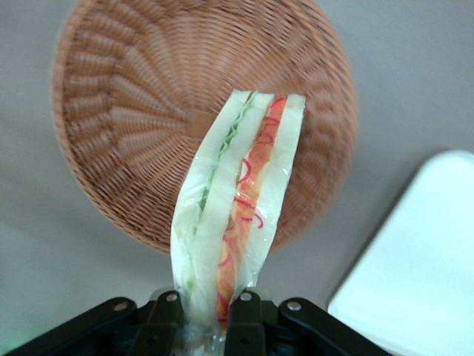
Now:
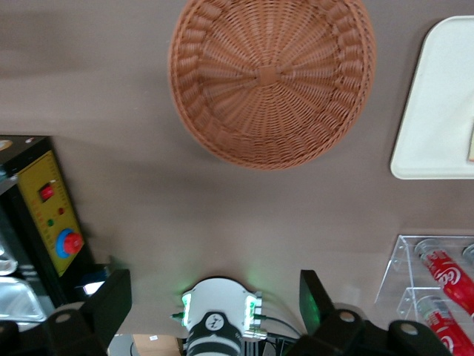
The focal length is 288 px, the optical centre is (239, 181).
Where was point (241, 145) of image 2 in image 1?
[137, 201]
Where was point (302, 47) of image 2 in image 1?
hidden
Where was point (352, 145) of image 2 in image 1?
[288, 260]
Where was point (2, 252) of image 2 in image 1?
out of view
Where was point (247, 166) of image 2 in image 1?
[129, 234]
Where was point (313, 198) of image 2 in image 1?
hidden
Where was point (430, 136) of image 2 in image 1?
[392, 289]
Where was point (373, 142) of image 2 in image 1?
[317, 267]
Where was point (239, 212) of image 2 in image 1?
[119, 282]
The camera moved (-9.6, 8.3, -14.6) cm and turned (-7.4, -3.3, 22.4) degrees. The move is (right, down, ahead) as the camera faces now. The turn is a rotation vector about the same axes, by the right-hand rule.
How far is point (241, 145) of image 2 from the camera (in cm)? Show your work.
Match in image 1: (137, 201)
Lens distortion: small
With the camera's turn undone = (137, 201) rotated by (7.4, 3.3, -22.4) degrees = (163, 198)
Shift in x = 163 - 241 = -78 px
Pixels from centre = 163 - 239 = -76 px
Depth = (focal length × move right - pixels from centre × move ahead) / shift = (288 × (-9.6) - (-76) × (-14.6)) / (-78) = (-2764.8 - 1109.6) / (-78) = -3874.4 / (-78) = 49.7 cm
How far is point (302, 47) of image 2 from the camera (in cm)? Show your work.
Match in image 1: hidden, so can't triangulate
Estimated depth ≈ 42.6 cm
